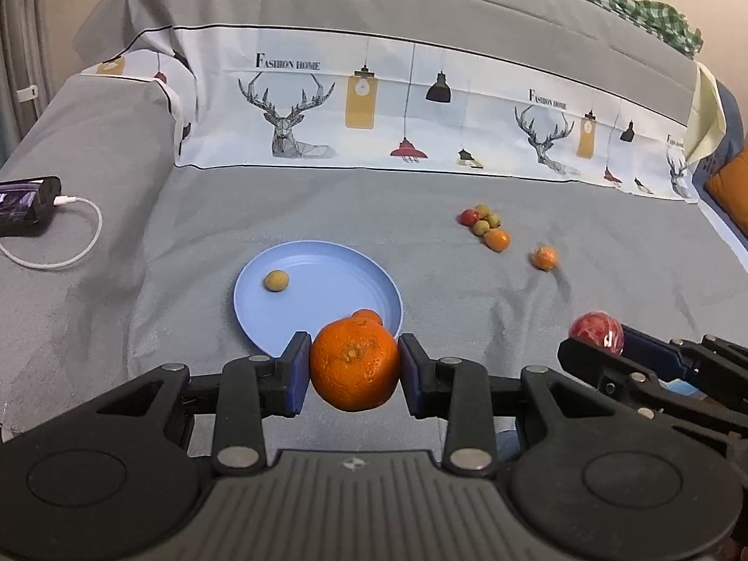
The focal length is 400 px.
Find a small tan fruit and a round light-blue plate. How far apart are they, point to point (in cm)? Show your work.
Small tan fruit: pixel (276, 279), depth: about 46.8 cm
Round light-blue plate: pixel (314, 279), depth: about 49.9 cm
Difference in the image plane: about 4.3 cm
Depth difference = 49.9 - 46.8 = 3.1 cm
Distance = sqrt(difference in the image plane^2 + depth difference^2) = sqrt(4.3^2 + 3.1^2) = 5.3 cm
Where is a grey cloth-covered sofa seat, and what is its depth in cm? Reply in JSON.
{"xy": [421, 221], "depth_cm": 63.6}
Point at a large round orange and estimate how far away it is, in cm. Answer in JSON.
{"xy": [352, 364], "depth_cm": 12.5}
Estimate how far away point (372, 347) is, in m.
0.130
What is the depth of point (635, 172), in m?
0.955
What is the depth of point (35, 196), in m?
0.278
